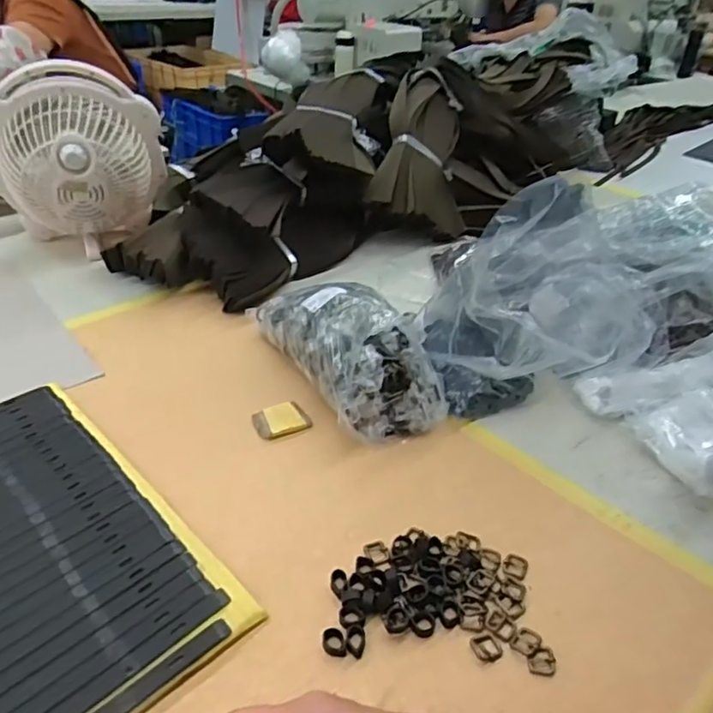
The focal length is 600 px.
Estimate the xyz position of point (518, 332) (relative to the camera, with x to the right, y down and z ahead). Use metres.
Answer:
(0.151, -0.022, 0.558)

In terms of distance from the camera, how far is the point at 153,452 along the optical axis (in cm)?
60.7

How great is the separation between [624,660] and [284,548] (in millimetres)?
285

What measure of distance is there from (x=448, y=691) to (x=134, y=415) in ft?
1.386

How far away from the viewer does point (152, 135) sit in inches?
37.59

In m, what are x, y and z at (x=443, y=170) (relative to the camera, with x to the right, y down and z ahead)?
(0.165, -0.352, 1.130)

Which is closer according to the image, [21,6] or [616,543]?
[616,543]

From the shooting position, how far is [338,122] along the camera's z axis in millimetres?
1060

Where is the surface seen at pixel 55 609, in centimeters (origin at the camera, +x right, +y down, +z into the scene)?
(-23.2, 19.5, 45.9)

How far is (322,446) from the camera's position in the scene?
0.642m

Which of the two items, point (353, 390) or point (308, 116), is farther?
point (308, 116)

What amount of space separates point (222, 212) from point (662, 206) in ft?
2.075

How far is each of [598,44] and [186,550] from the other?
1.745 metres

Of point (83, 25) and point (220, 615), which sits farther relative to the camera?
point (83, 25)

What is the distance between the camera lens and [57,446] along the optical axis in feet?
1.966

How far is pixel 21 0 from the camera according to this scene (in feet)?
4.820

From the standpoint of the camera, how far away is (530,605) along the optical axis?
0.491 m

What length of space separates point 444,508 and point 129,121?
750 millimetres

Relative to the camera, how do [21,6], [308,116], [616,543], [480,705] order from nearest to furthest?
[480,705] → [616,543] → [308,116] → [21,6]

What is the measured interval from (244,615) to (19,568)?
19.2 centimetres

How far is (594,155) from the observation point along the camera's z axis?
4.942 feet

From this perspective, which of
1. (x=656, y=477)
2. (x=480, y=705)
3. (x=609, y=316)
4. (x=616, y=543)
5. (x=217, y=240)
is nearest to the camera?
(x=480, y=705)

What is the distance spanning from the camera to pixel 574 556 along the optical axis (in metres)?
0.528
